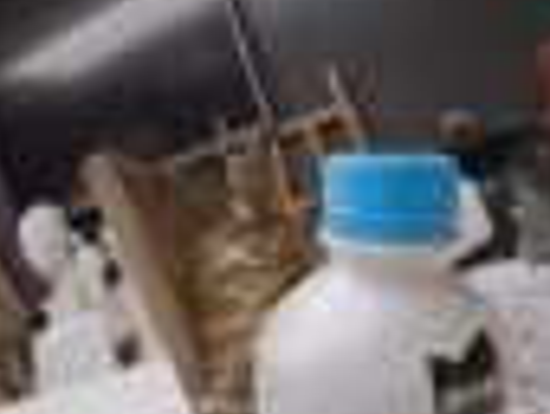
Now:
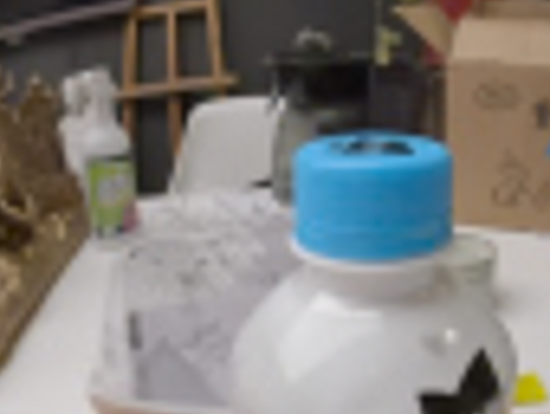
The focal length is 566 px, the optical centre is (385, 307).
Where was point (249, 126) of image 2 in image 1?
hidden
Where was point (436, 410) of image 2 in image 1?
moved
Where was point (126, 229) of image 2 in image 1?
hidden
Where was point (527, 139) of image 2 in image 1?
out of view
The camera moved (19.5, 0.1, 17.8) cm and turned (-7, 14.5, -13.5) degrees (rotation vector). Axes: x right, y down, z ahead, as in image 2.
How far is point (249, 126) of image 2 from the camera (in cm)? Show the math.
In image 1: hidden, so can't triangulate
Estimated depth ~ 159.7 cm
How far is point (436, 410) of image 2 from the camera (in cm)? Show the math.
In image 1: it moved, so can't triangulate
Estimated depth ~ 9.9 cm
